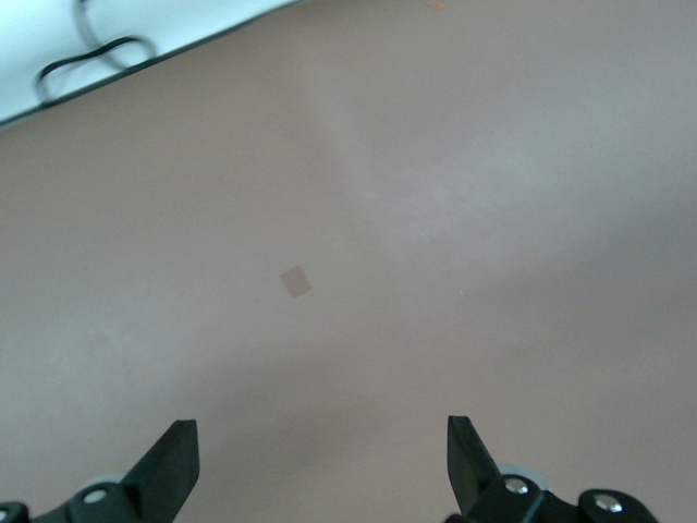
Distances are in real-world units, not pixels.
Point (x=588, y=280) and point (x=647, y=502) are 9.7in apart.
Point (x=574, y=256) is at a depth of 18.1in.
Point (x=109, y=331) appears at a camera distance of 18.0in.
The picture puts point (x=618, y=393) at a depth of 17.9in.
distance from point (x=618, y=393) to point (x=271, y=418) is roughly 14.9in
From the lens, point (x=296, y=303) is about 18.1in away.
Measured from the camera, point (x=271, y=418) is 17.9in away.
